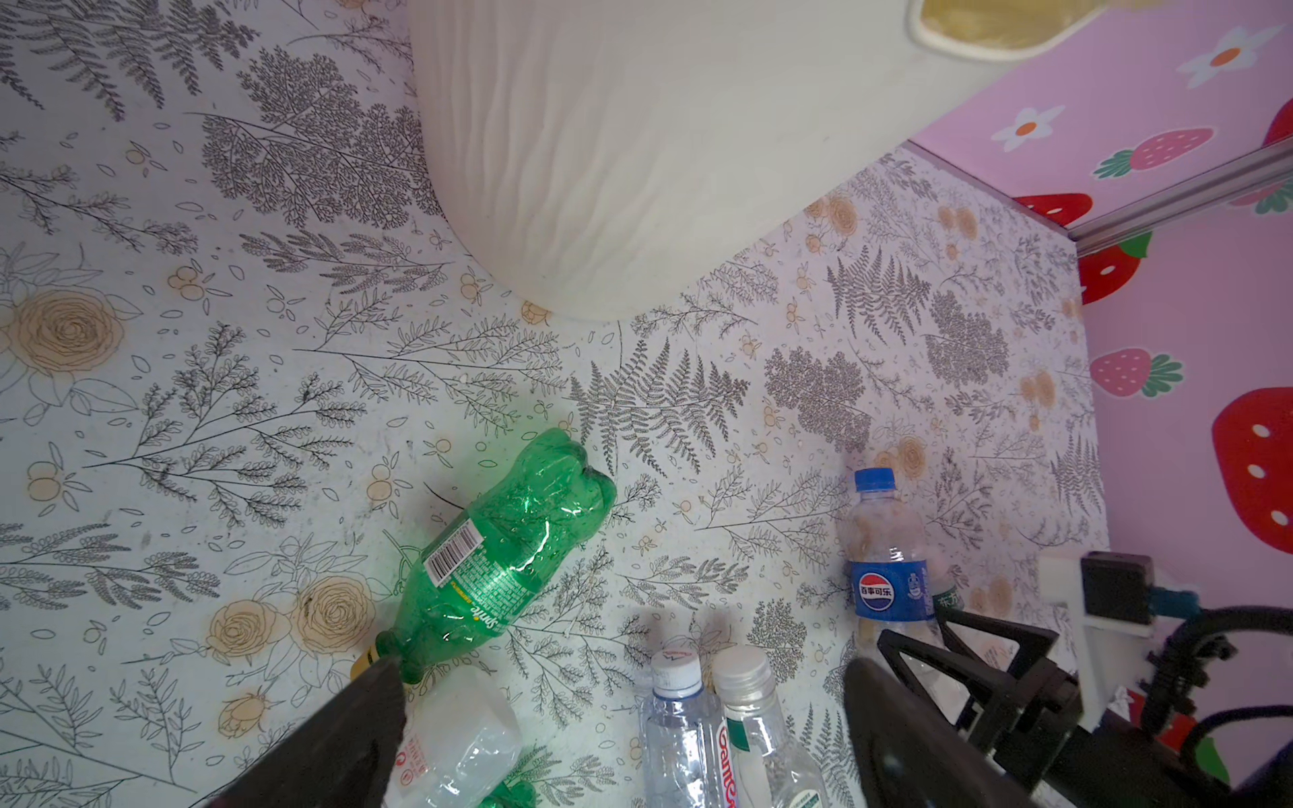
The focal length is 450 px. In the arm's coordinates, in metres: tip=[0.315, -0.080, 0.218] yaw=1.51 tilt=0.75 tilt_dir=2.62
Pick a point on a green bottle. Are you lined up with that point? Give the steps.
Green bottle: pixel (491, 562)
Spot straight below the gripper: (508, 588)
Error right in the picture ≈ -0.010 m
Error up in the picture ≈ 0.012 m
Picture right, in the arm's axes = (cos(yaw), sin(yaw)) = (cos(1.51), sin(1.51)) = (0.061, 0.998)
Picture up, in the arm's axes = (-sin(yaw), cos(yaw)) = (-0.998, 0.061)
Move = error right · picture right + error up · picture up = -0.010 · (0.061, 0.998) + 0.012 · (-0.998, 0.061) = (-0.013, -0.009) m
Target = tip + move = (0.315, -0.080) + (-0.013, -0.009) = (0.302, -0.089) m
Distance to move = √((-0.013)² + (-0.009)²) = 0.016 m
Lined up (within 0.02 m)? 0.016 < 0.02, so yes
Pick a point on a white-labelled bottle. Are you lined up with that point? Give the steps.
White-labelled bottle: pixel (774, 767)
Spot straight below the gripper: (508, 588)
Error right in the picture ≈ 0.175 m
Error up in the picture ≈ -0.116 m
Picture right, in the arm's axes = (cos(yaw), sin(yaw)) = (cos(1.51), sin(1.51)) = (0.061, 0.998)
Picture up, in the arm's axes = (-sin(yaw), cos(yaw)) = (-0.998, 0.061)
Move = error right · picture right + error up · picture up = 0.175 · (0.061, 0.998) + (-0.116) · (-0.998, 0.061) = (0.126, 0.168) m
Target = tip + move = (0.315, -0.080) + (0.126, 0.168) = (0.441, 0.088) m
Distance to move = √(0.126² + 0.168²) = 0.210 m
Lined up (within 0.02 m)? 0.210 ≥ 0.02, so no
